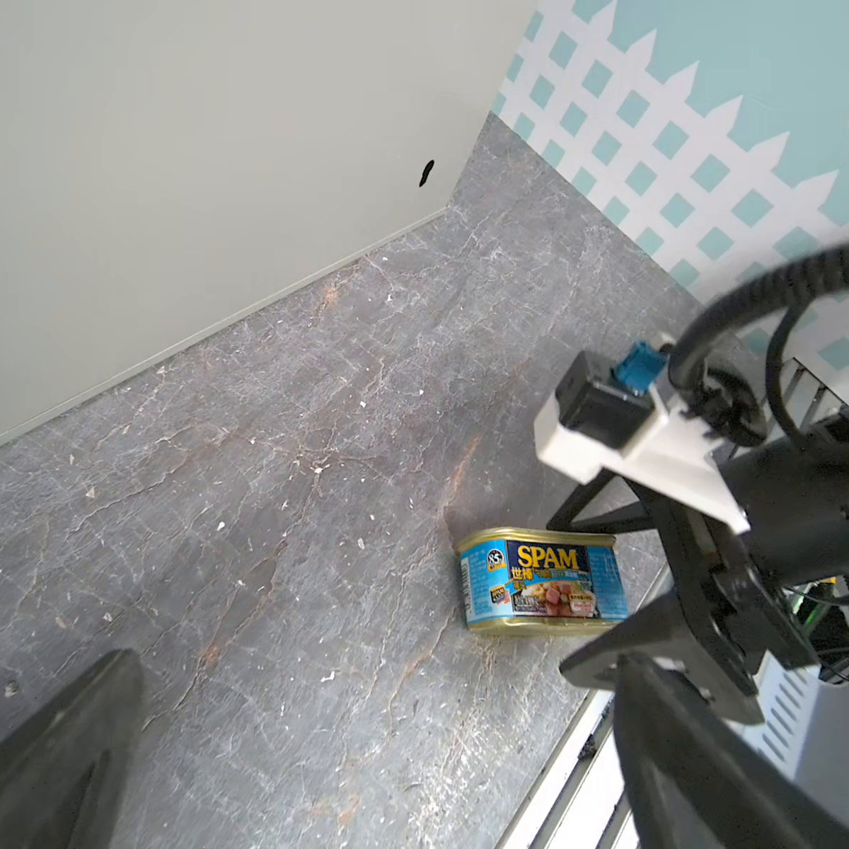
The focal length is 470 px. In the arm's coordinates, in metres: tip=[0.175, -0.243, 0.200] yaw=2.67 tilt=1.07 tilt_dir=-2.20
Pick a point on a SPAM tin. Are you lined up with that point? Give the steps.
SPAM tin: at (541, 579)
Where the gripper would land if lowered vertically: (264, 723)
Offset right in the image ~ 0.148 m
Offset up in the image ~ 0.066 m
Image right, in the arm's axes = (cos(yaw), sin(yaw)) = (cos(2.67), sin(2.67)) = (-0.891, 0.454)
Image up, in the arm's axes = (-sin(yaw), cos(yaw)) = (-0.454, -0.891)
Move = offset right * image right + offset up * image up = 0.148 * (-0.891, 0.454) + 0.066 * (-0.454, -0.891) = (-0.162, 0.008) m
Goal = tip + move = (0.175, -0.243) + (-0.162, 0.008) = (0.013, -0.235) m
Distance to move = sqrt((-0.162)**2 + 0.008**2) = 0.162 m
Lined up (within 0.02 m)? 0.162 >= 0.02, so no
